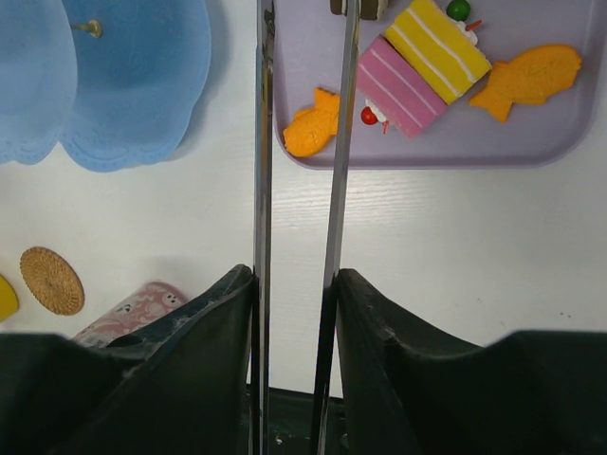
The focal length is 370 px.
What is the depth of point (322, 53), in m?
0.281
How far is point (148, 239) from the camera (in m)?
0.420
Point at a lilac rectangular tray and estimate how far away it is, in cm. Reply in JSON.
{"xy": [467, 137], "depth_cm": 27.0}
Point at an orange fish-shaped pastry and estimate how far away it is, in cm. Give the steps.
Pixel: (544, 70)
Opposite edges: (514, 59), (536, 104)
Apparent size = √((536 - 514)² + (104 - 59)²) = 50 px
True size ≈ 3.3 cm
Distance = focal length × true size / apparent size = 370 × 3.3 / 50 = 24.4 cm
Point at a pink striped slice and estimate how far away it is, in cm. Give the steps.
Pixel: (386, 80)
Opposite edges: (362, 54), (429, 124)
Apparent size = √((429 - 362)² + (124 - 54)²) = 97 px
True size ≈ 6.4 cm
Distance = focal length × true size / apparent size = 370 × 6.4 / 97 = 24.4 cm
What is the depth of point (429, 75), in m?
0.238
